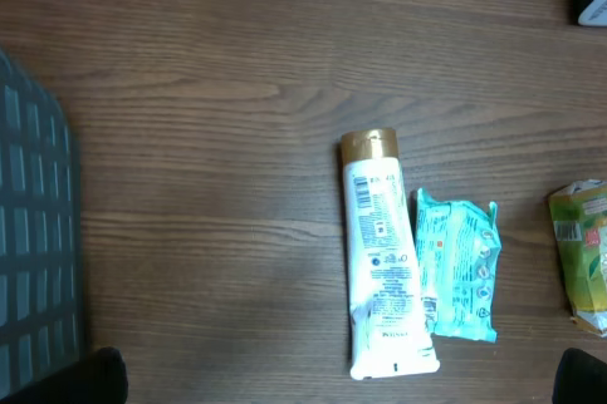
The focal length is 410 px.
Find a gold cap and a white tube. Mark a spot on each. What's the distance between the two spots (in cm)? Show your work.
Gold cap: pixel (366, 144), depth ≈ 33.2 cm
White tube: pixel (391, 343), depth ≈ 34.0 cm
Offset across the image ≈ 16.5 cm
Depth offset = 34.0 - 33.2 = 0.8 cm
Total distance = √(offset across the image² + depth offset²) = √(16.5² + 0.8²) = 16.5 cm
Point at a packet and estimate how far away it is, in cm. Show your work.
Location: (459, 245)
Edges: (454, 336), (460, 201)
Size in the image = √((460 - 454)² + (336 - 201)²) = 135 px
Real size ≈ 11.9 cm
Distance = focal length × real size / size in the image = 410 × 11.9 / 135 = 36.1 cm
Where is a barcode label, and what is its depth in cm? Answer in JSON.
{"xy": [567, 227], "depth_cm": 37.5}
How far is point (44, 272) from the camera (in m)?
0.25
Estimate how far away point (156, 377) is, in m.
0.35
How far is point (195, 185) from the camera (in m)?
0.36
